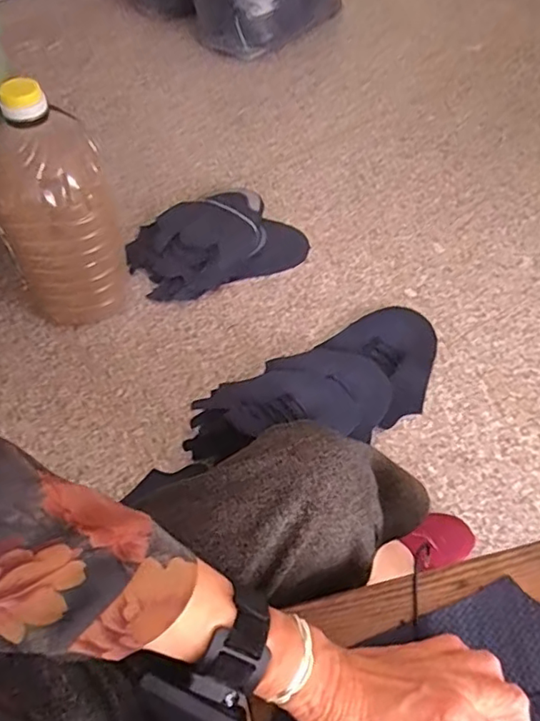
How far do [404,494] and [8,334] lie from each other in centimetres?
75.7

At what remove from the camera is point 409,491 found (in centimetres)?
58.4

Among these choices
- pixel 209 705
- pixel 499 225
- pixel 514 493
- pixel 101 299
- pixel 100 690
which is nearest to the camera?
pixel 209 705

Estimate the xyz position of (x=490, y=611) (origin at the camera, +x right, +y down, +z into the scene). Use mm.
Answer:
(154, 176, 394)

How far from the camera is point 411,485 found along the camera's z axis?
590 millimetres

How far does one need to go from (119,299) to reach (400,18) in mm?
1129

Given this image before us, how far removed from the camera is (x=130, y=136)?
1.200 metres

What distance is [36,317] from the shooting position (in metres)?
0.987

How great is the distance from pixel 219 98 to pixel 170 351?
2.138ft

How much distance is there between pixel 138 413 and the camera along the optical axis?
0.921 metres

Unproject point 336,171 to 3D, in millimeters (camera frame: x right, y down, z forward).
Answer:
(137, -395, 1185)

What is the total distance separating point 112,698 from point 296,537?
164mm

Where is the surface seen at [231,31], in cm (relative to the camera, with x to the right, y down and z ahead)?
(-8.7, -73.7, 126.7)

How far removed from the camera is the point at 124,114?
123.7 cm

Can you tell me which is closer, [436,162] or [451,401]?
[451,401]

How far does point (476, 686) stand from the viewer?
13.22 inches

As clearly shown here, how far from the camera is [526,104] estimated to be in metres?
1.299

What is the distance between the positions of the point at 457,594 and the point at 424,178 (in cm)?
96.7

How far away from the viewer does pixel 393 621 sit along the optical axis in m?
0.393

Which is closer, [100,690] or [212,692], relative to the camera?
[212,692]

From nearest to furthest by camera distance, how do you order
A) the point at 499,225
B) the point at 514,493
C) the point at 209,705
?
the point at 209,705, the point at 514,493, the point at 499,225

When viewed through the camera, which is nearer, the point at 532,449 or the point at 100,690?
the point at 100,690

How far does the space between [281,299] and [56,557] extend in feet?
2.642
